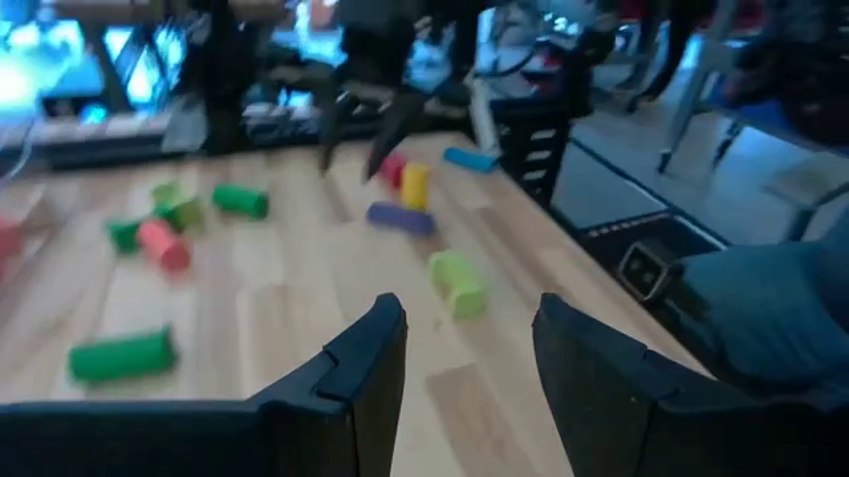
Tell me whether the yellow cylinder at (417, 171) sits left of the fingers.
Yep.
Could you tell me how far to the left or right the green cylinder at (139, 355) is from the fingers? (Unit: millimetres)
225 mm left or so.
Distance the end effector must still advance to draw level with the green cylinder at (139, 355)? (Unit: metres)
Approximately 0.170 m.
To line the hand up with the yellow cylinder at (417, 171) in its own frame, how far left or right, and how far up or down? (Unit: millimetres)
You'd move 25 mm left and 38 mm down.
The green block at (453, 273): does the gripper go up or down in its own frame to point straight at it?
You'd move down.
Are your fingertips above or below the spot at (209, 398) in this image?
The fingertips appear above the spot at (209, 398) in the image.
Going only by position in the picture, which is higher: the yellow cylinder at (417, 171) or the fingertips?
The yellow cylinder at (417, 171) is higher in the picture.
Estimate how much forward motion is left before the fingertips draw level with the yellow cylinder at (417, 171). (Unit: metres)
Something like 0.403 m.
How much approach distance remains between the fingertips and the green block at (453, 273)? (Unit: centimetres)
The green block at (453, 273): 28.1 cm.
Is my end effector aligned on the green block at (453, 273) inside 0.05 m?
Nope.
